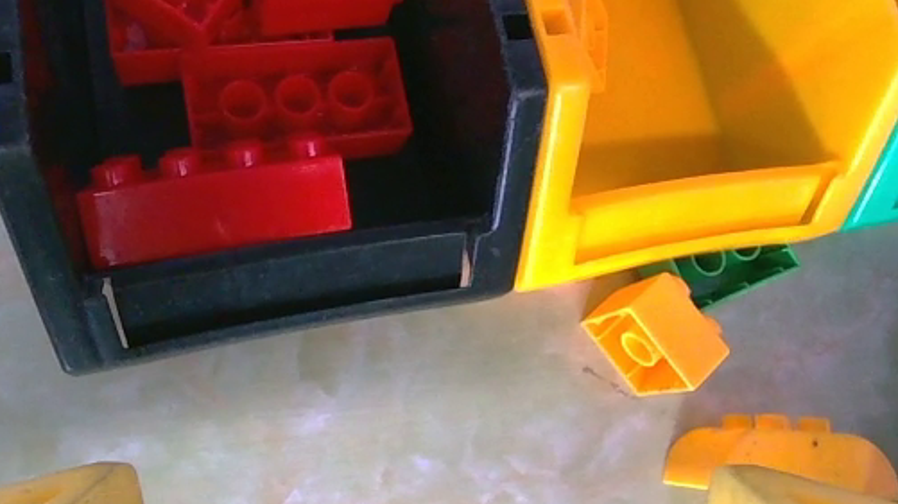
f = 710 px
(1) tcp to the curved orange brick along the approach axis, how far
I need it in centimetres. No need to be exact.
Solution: 9 cm.
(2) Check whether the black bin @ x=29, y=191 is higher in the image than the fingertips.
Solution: Yes.
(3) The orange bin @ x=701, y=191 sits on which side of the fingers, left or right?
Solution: Right.
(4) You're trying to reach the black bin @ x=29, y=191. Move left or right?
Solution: Left.
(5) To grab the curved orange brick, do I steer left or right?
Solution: Right.
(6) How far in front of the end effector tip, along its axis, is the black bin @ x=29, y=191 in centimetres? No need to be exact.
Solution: 6 cm.
